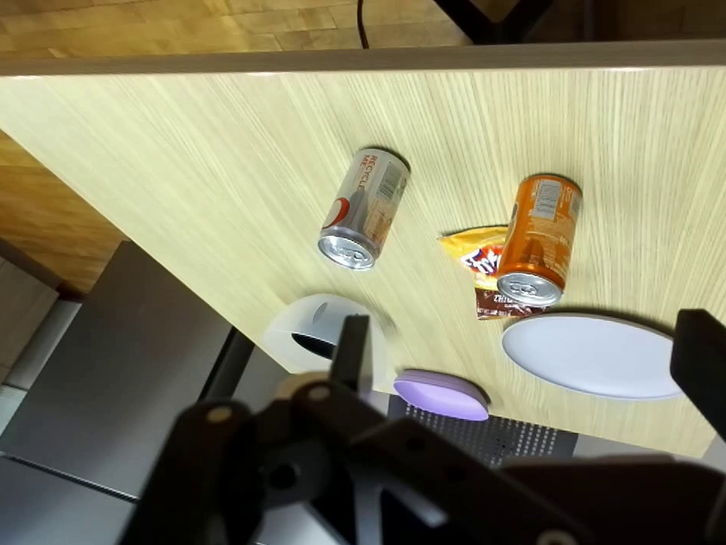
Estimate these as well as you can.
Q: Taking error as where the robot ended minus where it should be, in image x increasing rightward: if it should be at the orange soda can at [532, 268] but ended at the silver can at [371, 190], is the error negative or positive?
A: negative
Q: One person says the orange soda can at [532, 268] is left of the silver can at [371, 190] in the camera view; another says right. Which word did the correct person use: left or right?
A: right
